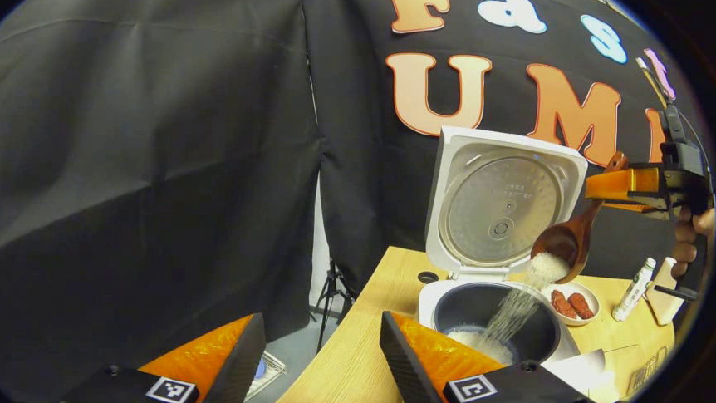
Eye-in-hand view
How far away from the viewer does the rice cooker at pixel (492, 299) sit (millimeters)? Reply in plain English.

I'd estimate 395 mm.

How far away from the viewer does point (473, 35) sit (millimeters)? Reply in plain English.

I'd estimate 653 mm.

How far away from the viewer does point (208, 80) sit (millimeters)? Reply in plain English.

I'd estimate 476 mm.

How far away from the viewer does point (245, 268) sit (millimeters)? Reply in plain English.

I'd estimate 697 mm.

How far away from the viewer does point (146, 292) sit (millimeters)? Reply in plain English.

I'd estimate 372 mm.

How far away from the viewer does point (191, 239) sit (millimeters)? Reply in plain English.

I'd estimate 493 mm.

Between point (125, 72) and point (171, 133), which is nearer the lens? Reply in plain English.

Point (125, 72) sits closer.

